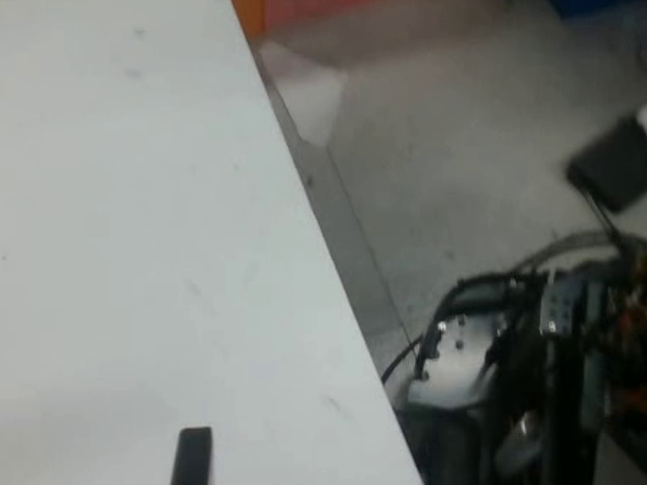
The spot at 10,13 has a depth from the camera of 66 cm.
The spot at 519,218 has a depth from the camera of 121 cm.
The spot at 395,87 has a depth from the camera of 131 cm.
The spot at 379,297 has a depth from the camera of 114 cm.
